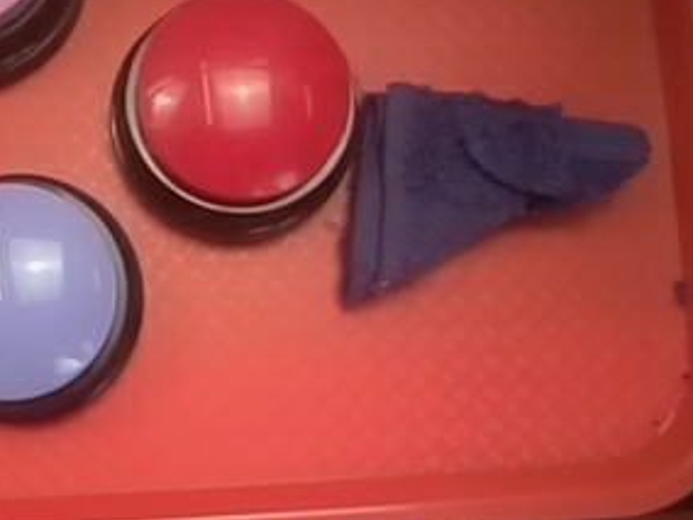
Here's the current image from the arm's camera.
(1) does the camera sit more than 200 mm from the rag at column 472, row 179
Solution: yes
(2) What's the 3D distance the rag at column 472, row 179 to pixel column 545, row 201? Reply in plain English.
Solution: Just about 27 mm.
(3) For this image, determine the depth of pixel column 445, row 328. Reply in plain English.
Solution: It's roughly 302 mm from the lens.
